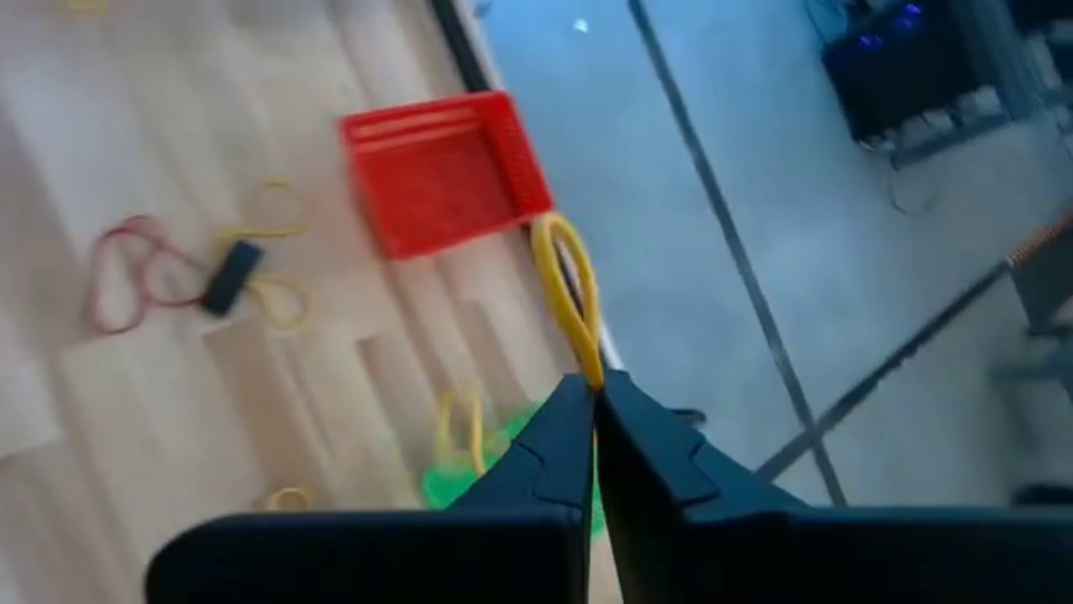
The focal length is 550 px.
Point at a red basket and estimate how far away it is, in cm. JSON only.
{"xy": [445, 170], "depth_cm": 48.2}
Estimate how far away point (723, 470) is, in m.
0.066
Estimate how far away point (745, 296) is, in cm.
194.0
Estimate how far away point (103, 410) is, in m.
0.340
